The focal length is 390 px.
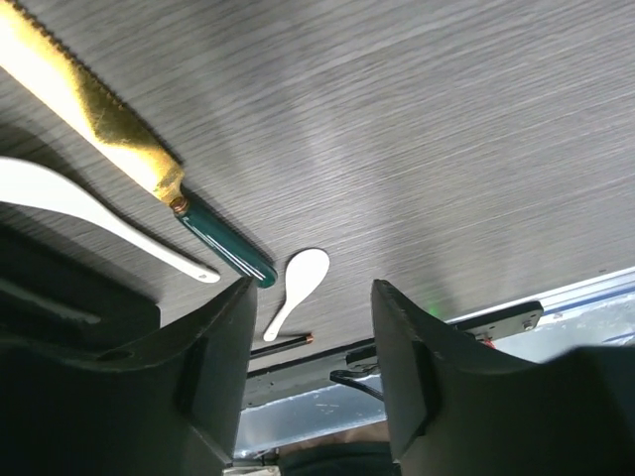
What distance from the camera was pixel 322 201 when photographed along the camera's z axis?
0.183m

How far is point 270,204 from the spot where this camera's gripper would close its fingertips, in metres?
0.048

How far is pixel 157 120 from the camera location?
0.130 meters

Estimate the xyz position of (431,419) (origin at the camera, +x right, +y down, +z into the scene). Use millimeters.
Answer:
(20, 32, 68)

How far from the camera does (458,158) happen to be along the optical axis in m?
0.176

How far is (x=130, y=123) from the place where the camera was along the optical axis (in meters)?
0.126

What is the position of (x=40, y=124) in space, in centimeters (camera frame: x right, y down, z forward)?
(-8.9, -3.6, 12.2)

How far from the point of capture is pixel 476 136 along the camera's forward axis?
16.6 cm

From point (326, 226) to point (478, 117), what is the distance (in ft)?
0.284

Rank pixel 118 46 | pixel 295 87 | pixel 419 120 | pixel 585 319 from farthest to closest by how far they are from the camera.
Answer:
pixel 585 319
pixel 419 120
pixel 295 87
pixel 118 46

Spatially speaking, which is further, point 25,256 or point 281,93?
point 25,256

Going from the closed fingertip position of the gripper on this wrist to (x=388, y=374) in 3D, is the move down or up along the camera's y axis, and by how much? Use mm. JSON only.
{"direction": "down", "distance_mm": 20}

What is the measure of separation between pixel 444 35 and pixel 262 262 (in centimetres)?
13.4

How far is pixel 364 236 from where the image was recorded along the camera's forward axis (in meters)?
0.215

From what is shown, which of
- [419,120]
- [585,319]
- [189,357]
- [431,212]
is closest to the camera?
[189,357]

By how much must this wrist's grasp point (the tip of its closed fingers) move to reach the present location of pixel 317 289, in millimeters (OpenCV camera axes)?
(1, 16, 110)

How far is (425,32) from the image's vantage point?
0.399 ft

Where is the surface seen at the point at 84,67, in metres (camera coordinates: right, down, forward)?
(-0.067, -0.049, 0.110)

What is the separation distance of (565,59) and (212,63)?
4.92 inches

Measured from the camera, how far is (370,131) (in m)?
0.152

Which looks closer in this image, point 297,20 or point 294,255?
point 297,20

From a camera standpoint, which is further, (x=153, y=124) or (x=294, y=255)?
(x=294, y=255)

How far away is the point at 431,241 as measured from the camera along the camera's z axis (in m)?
0.235

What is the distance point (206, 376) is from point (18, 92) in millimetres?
101

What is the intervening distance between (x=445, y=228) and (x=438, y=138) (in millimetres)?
77

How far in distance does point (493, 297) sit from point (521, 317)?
7.4 cm

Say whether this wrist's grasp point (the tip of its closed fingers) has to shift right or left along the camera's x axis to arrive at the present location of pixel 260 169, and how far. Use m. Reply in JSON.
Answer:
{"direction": "left", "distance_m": 0.021}
